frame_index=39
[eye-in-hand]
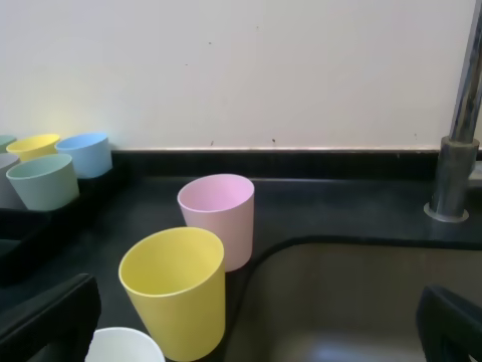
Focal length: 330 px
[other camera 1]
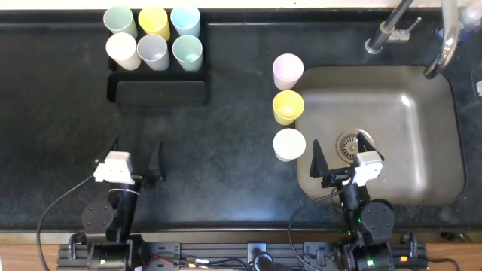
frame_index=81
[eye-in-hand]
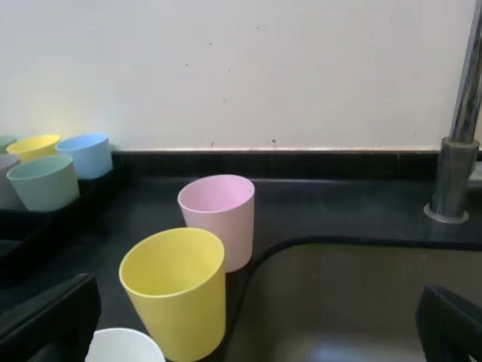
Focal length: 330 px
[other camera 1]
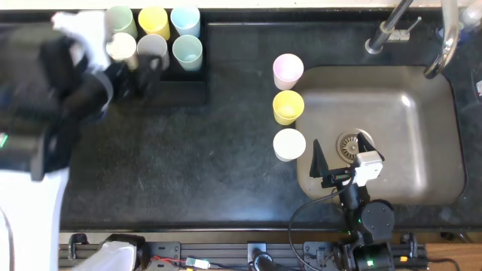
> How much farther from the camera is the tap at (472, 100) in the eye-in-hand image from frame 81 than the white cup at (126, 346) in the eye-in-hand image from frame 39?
0.149 m
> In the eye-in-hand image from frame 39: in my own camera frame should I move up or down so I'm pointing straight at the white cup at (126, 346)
down
